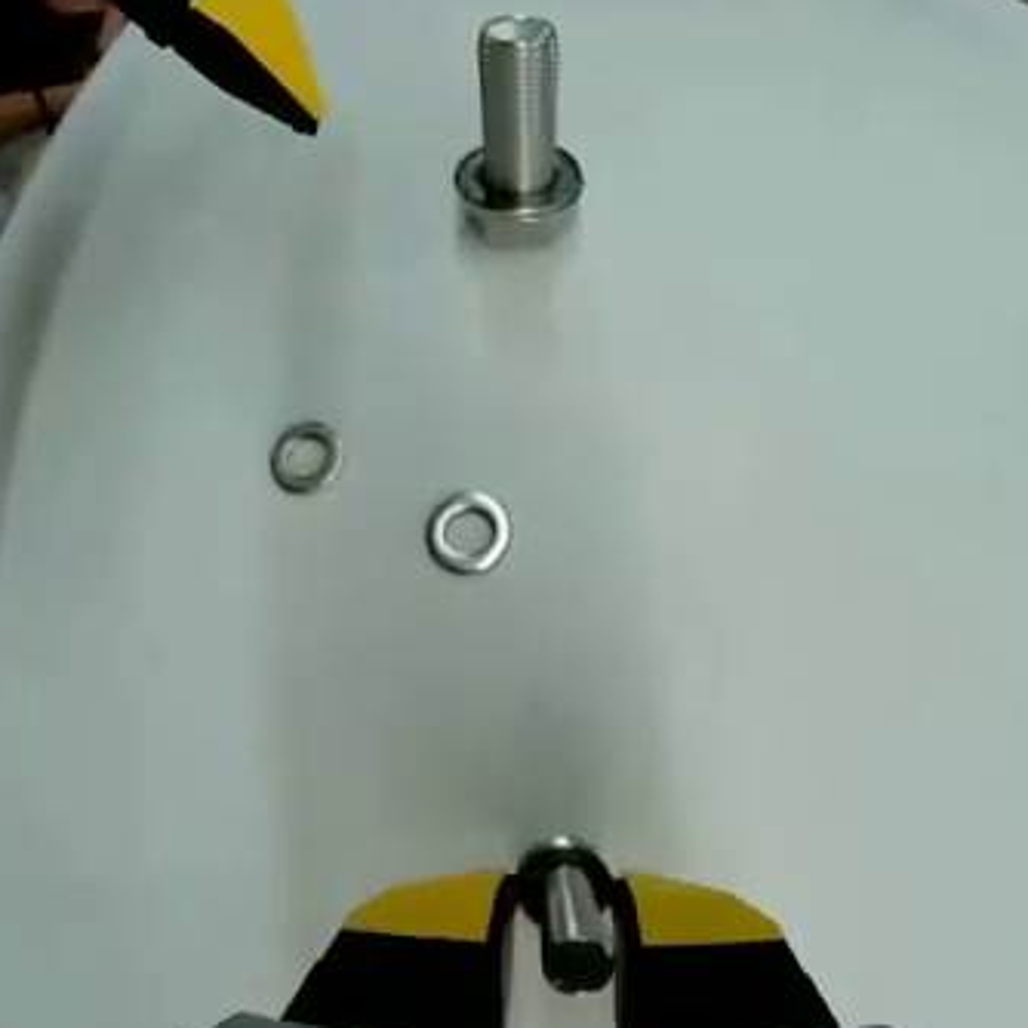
1. For my lab report, what is the width of the small silver washer at pixel (469, 561)? Roughly is fine. Say it as you would aloud.
Two centimetres
2. Measure the straight-line distance from the small silver washer at pixel (469, 561) to the large bolt at pixel (518, 180). Roughly is fine. Say it as you would aloud.
Ten centimetres
